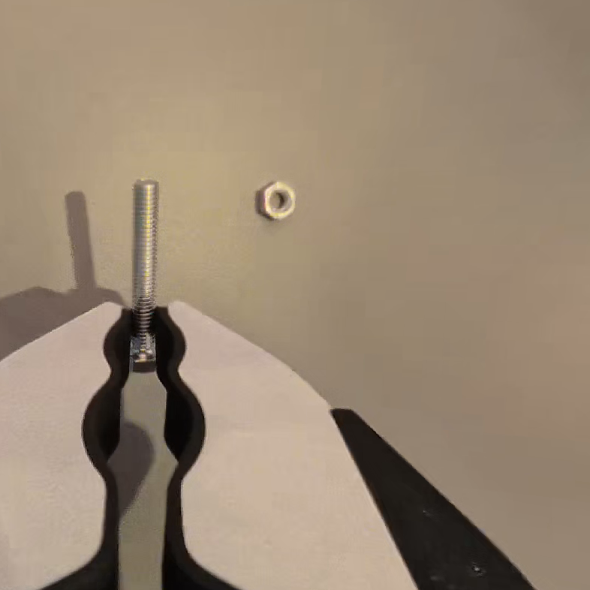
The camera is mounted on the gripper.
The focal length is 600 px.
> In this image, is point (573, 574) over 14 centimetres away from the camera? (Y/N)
Y.
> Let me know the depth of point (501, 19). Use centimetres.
Estimated at 21.3 centimetres.
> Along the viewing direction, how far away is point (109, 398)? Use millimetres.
Maybe 97 millimetres.
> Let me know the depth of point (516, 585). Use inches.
Approximately 3.0 inches.
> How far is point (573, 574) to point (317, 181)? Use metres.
Approximately 0.189 metres.
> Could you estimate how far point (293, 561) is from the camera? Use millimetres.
Somewhere near 71 millimetres.
